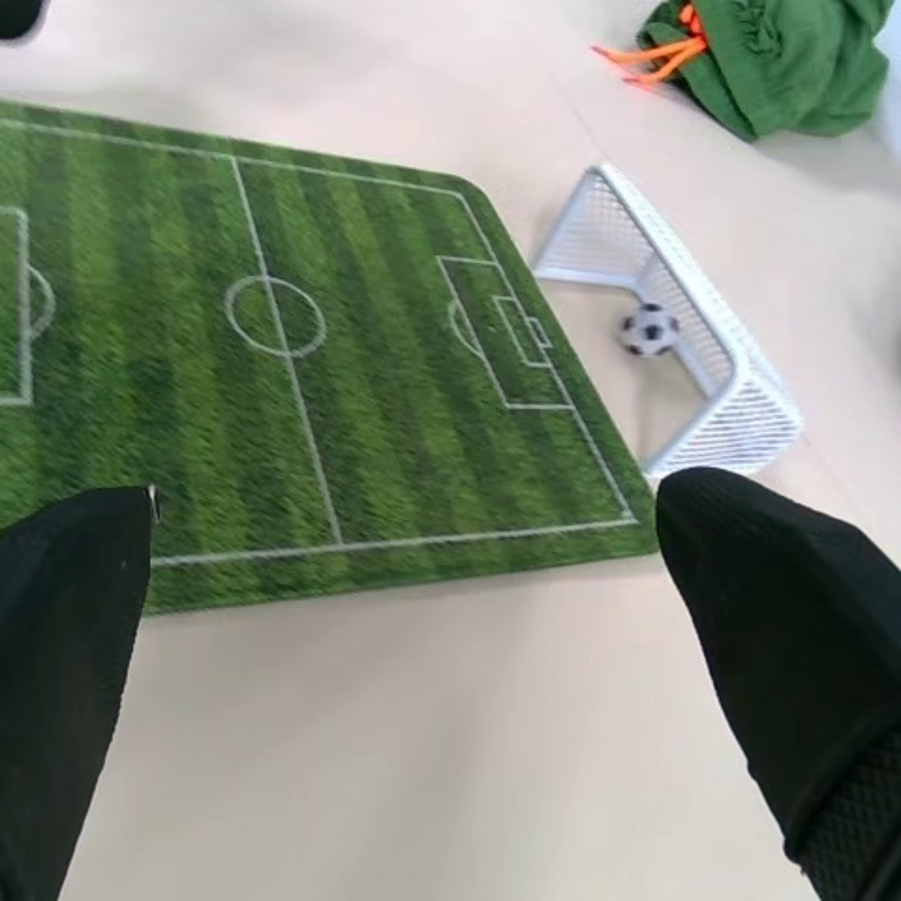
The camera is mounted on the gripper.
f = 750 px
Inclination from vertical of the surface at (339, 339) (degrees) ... 90
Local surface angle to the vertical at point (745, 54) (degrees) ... 41
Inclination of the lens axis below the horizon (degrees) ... 44
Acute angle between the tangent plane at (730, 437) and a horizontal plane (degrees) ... 88
